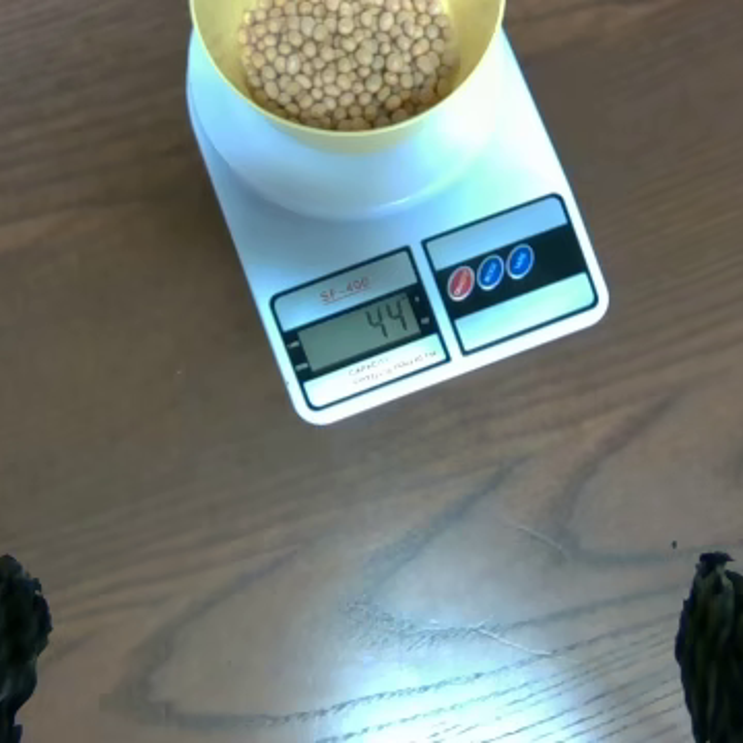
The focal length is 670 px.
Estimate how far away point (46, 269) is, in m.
0.326
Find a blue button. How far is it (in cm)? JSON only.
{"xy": [521, 256], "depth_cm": 30.4}
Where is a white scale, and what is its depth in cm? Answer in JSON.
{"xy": [415, 248], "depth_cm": 30.2}
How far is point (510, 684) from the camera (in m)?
0.303
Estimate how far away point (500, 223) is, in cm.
30.3
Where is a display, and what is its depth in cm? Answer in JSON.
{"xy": [378, 322], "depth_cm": 30.3}
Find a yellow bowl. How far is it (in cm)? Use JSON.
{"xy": [223, 50], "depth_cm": 26.8}
